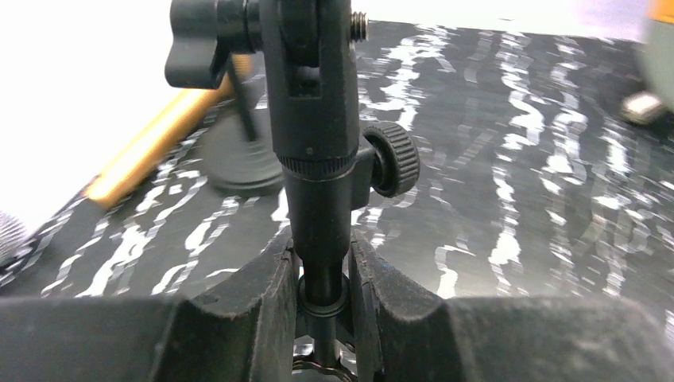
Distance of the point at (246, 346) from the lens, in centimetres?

Approx. 5.2 centimeters.

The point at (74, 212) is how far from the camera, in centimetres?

Approx. 31.6 centimeters.

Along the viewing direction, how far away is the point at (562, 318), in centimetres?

Approx. 3.2 centimeters.

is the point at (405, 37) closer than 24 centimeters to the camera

No.

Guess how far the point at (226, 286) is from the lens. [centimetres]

Approx. 8.4 centimeters.

